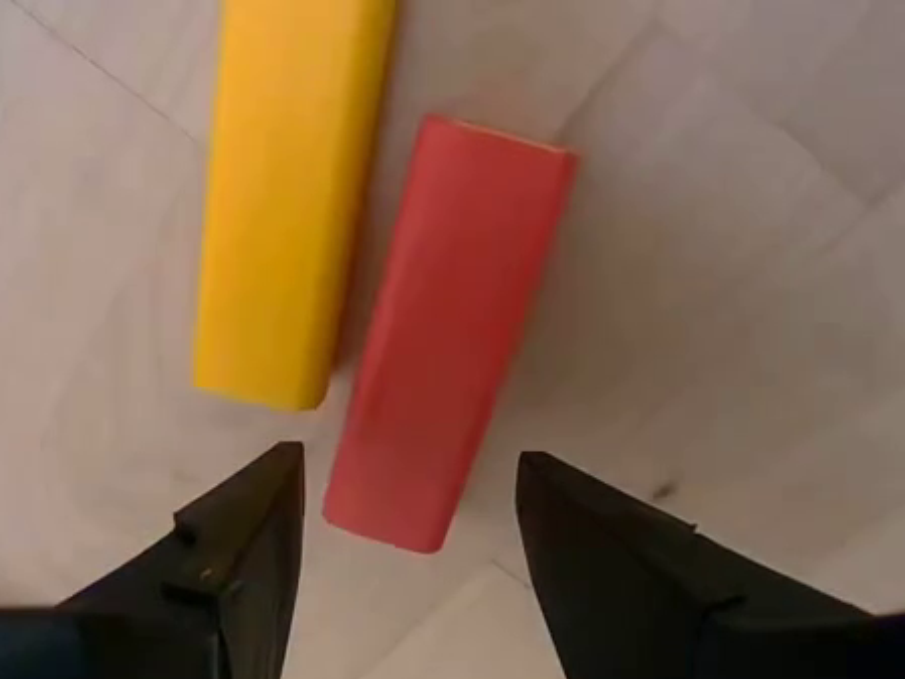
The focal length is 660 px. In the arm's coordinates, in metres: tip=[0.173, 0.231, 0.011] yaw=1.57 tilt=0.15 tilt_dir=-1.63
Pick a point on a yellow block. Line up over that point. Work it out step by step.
Yellow block: at (303, 47)
Where the gripper would land: (430, 469)
Gap right in the picture ≈ -0.020 m
Gap up in the picture ≈ 0.067 m
Picture right, in the arm's axes = (cos(yaw), sin(yaw)) = (cos(1.57), sin(1.57)) = (0.001, 1.000)
Picture up, in the arm's axes = (-sin(yaw), cos(yaw)) = (-1.000, 0.001)
Move = gap right * picture right + gap up * picture up = -0.020 * (0.001, 1.000) + 0.067 * (-1.000, 0.001) = (-0.067, -0.020) m
Goal = tip + move = (0.173, 0.231) + (-0.067, -0.020) = (0.106, 0.211) m
Length of the move = sqrt((-0.067)^2 + (-0.020)^2) = 0.070 m
Already lined up (within 0.02 m)? 0.070 >= 0.02, so no
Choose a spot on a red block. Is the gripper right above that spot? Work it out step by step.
Red block: at (490, 182)
Where the gripper would land: (430, 469)
Gap right in the picture ≈ 0.008 m
Gap up in the picture ≈ 0.048 m
Picture right, in the arm's axes = (cos(yaw), sin(yaw)) = (cos(1.57), sin(1.57)) = (0.001, 1.000)
Picture up, in the arm's axes = (-sin(yaw), cos(yaw)) = (-1.000, 0.001)
Move = gap right * picture right + gap up * picture up = 0.008 * (0.001, 1.000) + 0.048 * (-1.000, 0.001) = (-0.048, 0.008) m
Goal = tip + move = (0.173, 0.231) + (-0.048, 0.008) = (0.125, 0.239) m
Length of the move = sqrt((-0.048)^2 + 0.008^2) = 0.049 m
Lined up (within 0.02 m)? 0.049 >= 0.02, so no
